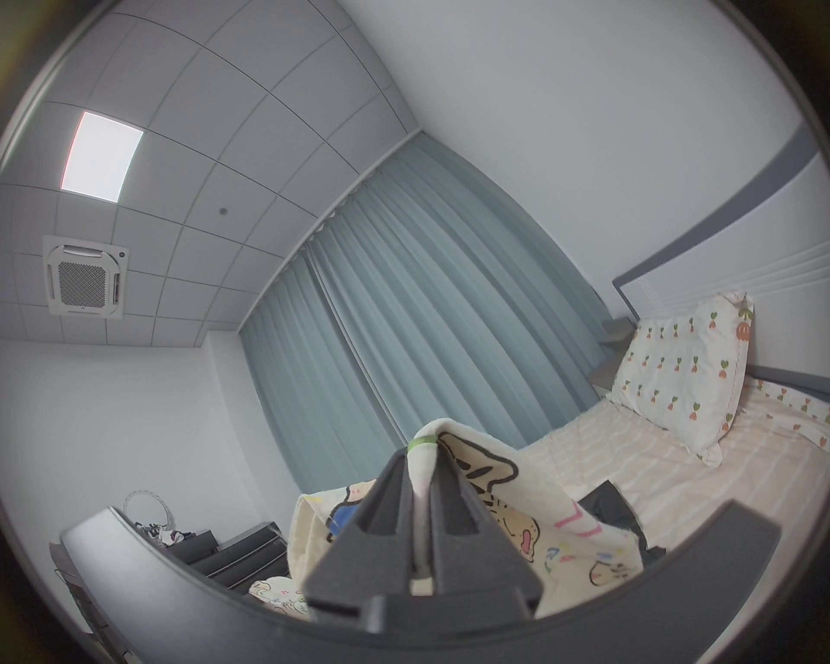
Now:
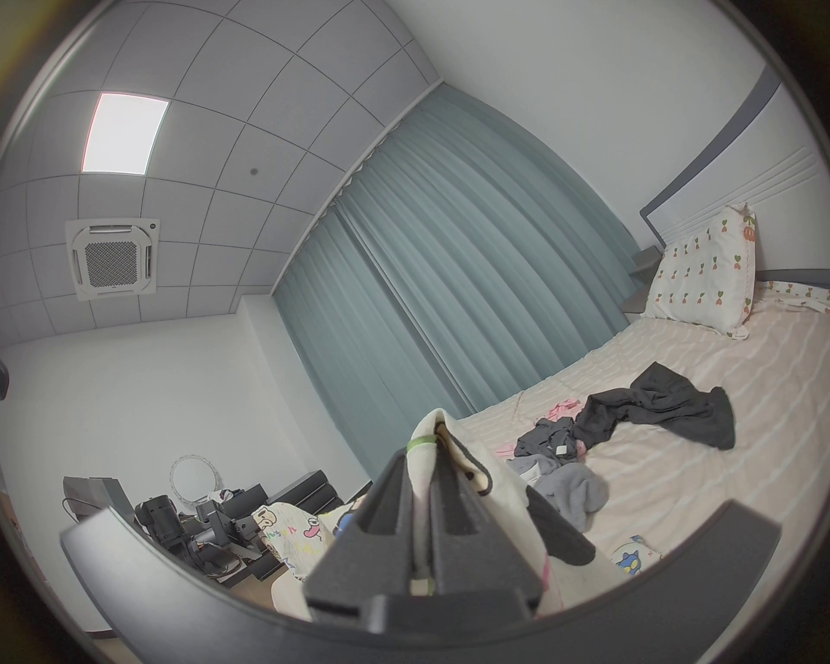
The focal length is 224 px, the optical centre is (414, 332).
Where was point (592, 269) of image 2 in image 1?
[558, 337]
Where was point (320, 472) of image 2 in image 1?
[273, 524]
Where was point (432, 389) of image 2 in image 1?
[385, 449]
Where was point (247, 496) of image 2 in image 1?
[197, 540]
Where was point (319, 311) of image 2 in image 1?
[281, 357]
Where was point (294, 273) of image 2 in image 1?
[260, 314]
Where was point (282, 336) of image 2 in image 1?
[244, 377]
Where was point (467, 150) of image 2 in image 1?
[437, 206]
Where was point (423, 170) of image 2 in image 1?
[391, 223]
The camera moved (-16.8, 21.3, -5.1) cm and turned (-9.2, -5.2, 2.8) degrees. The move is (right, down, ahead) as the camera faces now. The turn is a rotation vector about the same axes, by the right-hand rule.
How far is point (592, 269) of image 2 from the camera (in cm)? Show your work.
In image 1: (558, 337)
Lens distortion: too large to triangulate
Depth by eye ≈ 121.9 cm
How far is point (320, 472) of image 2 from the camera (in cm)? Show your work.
In image 1: (273, 524)
Lens distortion: too large to triangulate
Depth by eye ≈ 208.1 cm
